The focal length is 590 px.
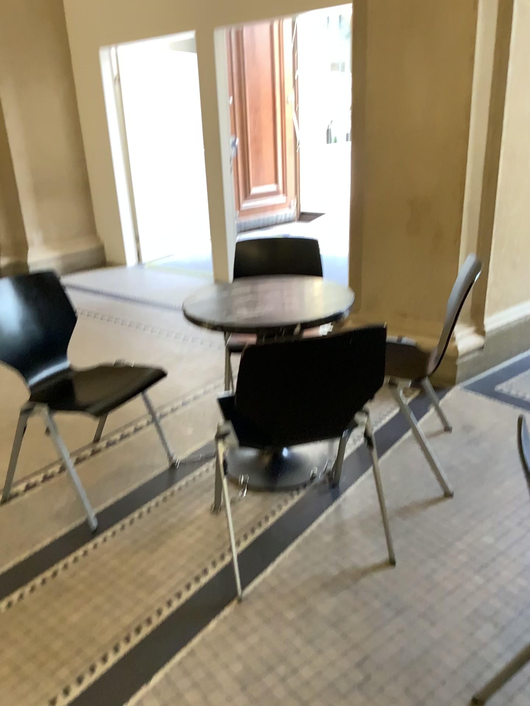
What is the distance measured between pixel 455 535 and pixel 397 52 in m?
2.20

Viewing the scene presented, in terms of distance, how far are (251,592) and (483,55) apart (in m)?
2.47

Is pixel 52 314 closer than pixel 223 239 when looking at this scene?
Yes

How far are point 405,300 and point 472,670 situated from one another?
2.01 m

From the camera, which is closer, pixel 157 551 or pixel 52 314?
pixel 157 551

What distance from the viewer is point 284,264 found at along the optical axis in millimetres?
2695

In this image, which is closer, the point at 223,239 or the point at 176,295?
the point at 223,239

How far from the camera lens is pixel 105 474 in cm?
243

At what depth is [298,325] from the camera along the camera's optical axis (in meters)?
1.93

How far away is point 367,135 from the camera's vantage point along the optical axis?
304 centimetres

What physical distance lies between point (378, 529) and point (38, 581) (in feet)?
3.73

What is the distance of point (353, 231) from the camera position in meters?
3.33

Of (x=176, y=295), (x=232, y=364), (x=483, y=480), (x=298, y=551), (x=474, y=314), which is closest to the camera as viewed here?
(x=298, y=551)

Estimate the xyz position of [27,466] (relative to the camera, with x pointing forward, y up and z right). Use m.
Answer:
(2.58, -0.51, -1.05)

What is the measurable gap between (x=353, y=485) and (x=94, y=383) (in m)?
1.13

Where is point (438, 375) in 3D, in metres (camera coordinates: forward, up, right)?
(3.06, -0.13, 0.90)

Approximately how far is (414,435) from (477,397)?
30.0 inches

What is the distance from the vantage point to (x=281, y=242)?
9.02 ft

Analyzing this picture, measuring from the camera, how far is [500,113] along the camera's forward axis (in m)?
2.79

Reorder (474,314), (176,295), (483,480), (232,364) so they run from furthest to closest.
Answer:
(176,295) → (474,314) → (232,364) → (483,480)

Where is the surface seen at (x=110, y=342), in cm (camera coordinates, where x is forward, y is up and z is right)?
(398, 6, -105)

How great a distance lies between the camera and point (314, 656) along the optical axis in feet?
5.14

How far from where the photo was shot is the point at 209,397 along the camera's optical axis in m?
3.13
